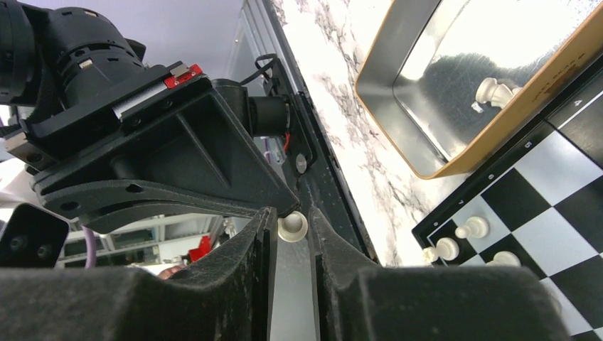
* **the silver metal tray at (451, 42) left-right relation to gripper:** Right.
* **the silver metal tray at (451, 42) distance along gripper axis:** 0.151 m.
